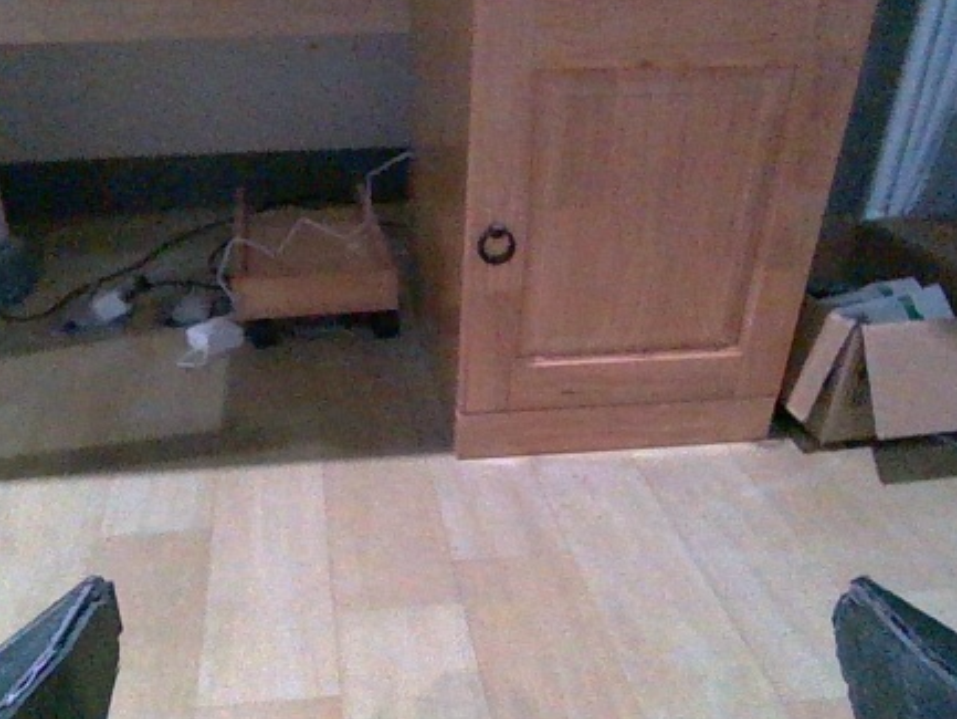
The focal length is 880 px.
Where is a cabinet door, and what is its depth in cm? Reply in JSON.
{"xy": [642, 204], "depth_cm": 96.3}
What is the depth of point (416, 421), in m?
1.160
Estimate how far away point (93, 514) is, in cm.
100.8
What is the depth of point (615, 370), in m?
1.064
